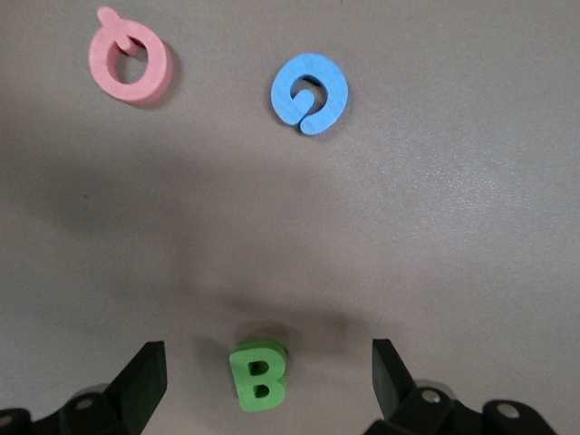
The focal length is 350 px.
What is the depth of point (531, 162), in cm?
15.4
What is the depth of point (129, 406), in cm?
11.5
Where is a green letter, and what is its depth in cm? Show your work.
Position in the image: (258, 362)
Edge pixels: (254, 342), (268, 409)
Apparent span = sqrt((268 - 254)**2 + (409 - 342)**2) = 68 px
Real span ~ 3.3 cm
Distance from the camera = focal length * real span / apparent span = 350 * 3.3 / 68 = 17.0 cm
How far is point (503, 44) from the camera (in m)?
0.148
